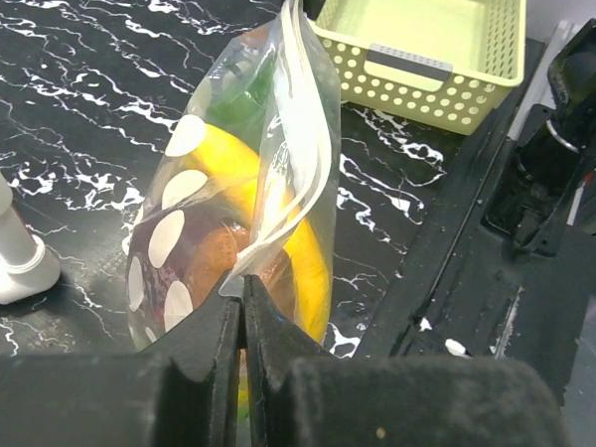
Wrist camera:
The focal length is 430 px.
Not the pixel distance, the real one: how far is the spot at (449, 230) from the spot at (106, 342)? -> 32.4 cm
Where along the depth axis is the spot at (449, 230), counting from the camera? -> 42.9 cm
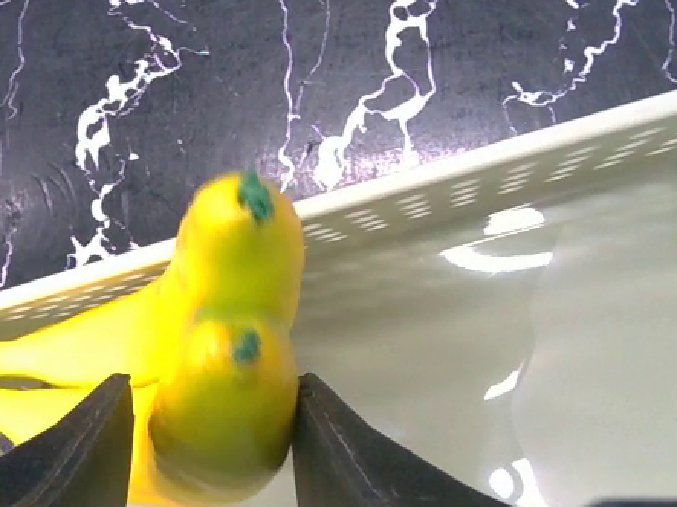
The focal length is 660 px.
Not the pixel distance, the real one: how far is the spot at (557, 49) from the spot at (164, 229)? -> 16.3 cm
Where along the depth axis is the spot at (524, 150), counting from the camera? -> 17.4 cm
